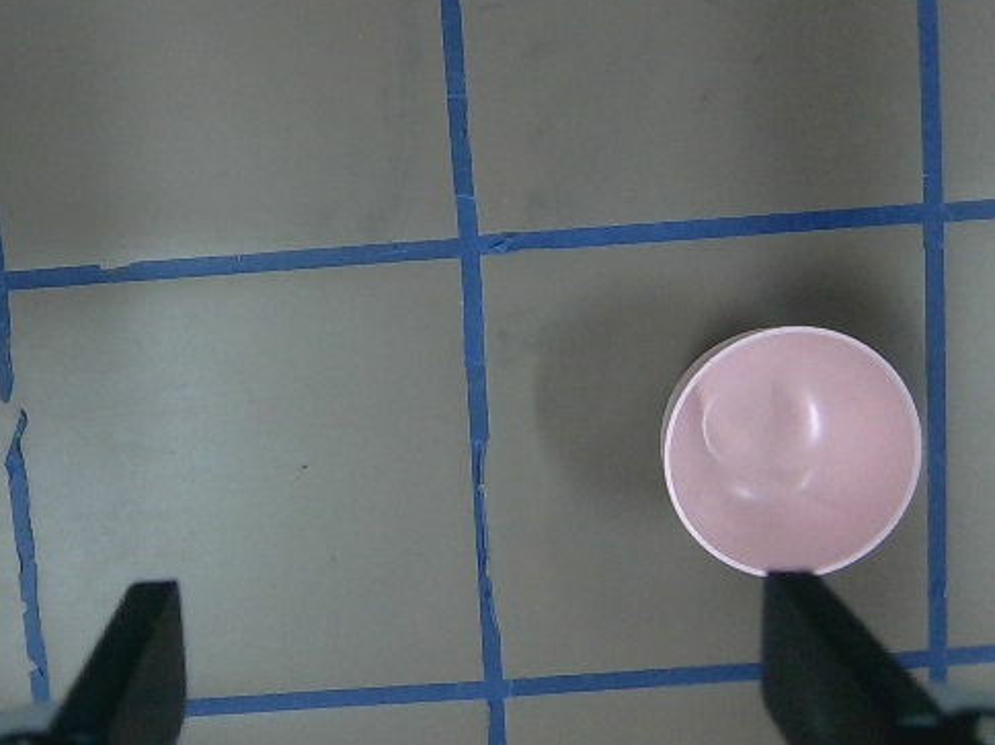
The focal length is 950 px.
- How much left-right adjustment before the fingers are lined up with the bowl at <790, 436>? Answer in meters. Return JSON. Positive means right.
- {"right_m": 0.188}
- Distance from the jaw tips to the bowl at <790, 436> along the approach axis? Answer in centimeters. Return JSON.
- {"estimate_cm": 32.5}
